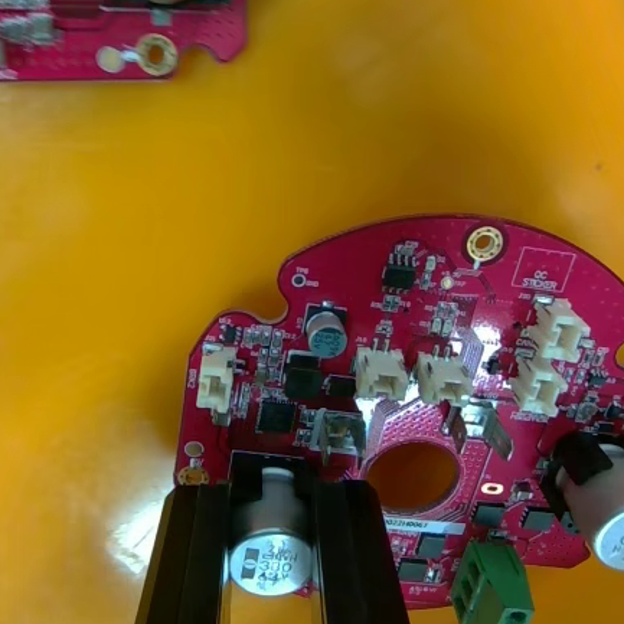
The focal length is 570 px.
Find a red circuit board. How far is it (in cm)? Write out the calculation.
Location: (489, 319)
Edge pixels: (206, 331), (554, 444)
Size in pixels = √((554 - 206)² + (444 - 331)²) = 366 px
Actual size ≈ 7.0 cm
Distance from the camera = focal length × actual size / size in pixels = 570 × 7.0 / 366 = 10.9 cm
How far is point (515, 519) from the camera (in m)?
0.11
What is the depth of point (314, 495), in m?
0.10
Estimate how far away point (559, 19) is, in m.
0.11
